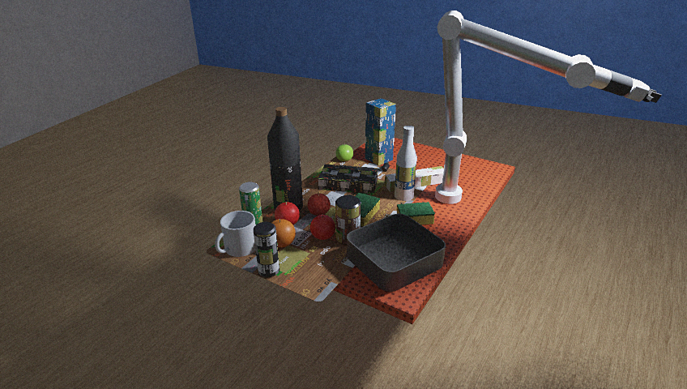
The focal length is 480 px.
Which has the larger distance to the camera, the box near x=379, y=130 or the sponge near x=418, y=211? The farther one is the box.
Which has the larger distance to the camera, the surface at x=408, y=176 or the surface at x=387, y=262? The farther one is the surface at x=408, y=176.
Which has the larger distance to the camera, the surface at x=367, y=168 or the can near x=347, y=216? The farther one is the surface at x=367, y=168.
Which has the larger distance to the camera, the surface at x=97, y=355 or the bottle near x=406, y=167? The farther one is the surface at x=97, y=355.
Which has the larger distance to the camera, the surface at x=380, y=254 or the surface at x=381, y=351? The farther one is the surface at x=381, y=351.
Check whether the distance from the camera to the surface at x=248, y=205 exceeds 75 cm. Yes.
